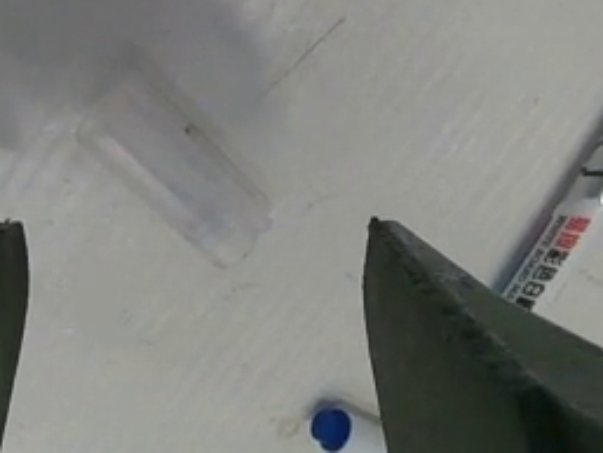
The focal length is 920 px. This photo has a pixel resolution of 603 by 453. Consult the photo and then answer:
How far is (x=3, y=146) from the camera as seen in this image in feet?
0.537

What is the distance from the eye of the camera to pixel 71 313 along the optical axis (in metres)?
0.187

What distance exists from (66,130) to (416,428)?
0.089 metres

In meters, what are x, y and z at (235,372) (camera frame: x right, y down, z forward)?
(-0.015, 0.032, 0.208)

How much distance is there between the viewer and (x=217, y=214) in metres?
0.185

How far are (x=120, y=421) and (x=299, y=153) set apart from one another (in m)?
0.073

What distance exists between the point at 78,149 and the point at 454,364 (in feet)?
0.318

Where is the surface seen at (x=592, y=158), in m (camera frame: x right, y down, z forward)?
(0.061, -0.015, 0.202)

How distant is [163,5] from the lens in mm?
159

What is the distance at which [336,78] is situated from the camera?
17.7 centimetres

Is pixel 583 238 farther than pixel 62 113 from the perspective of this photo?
Yes

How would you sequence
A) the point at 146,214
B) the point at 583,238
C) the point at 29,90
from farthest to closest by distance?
the point at 583,238
the point at 146,214
the point at 29,90

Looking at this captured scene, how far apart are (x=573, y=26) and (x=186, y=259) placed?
0.297 feet

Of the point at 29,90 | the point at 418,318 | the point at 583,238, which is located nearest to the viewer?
the point at 418,318

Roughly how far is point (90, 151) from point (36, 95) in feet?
0.050

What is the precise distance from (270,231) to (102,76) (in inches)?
1.96

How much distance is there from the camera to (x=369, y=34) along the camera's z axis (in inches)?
6.88

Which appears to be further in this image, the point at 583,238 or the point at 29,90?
the point at 583,238

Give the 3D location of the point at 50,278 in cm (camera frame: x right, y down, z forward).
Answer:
(-5.0, 1.0, 18.1)

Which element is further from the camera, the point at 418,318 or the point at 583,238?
the point at 583,238

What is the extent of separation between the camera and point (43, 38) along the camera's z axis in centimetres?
15.6

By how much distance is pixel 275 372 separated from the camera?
0.212m

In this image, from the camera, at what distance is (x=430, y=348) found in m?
0.104
